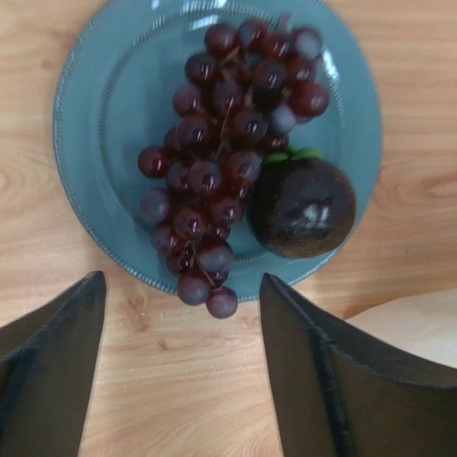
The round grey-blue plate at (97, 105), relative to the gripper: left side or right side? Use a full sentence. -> Horizontally, the round grey-blue plate at (97, 105) is offset from the gripper to the left.
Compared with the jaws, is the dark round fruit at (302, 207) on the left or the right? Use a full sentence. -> Compared with the jaws, the dark round fruit at (302, 207) is off to the right.
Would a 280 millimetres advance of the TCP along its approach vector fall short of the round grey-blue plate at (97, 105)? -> no
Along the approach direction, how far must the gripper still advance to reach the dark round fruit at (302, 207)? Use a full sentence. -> Ignoring sideways offset, the dark round fruit at (302, 207) is ahead of the fingertips along the gripper's pointing direction by 3.1 inches.
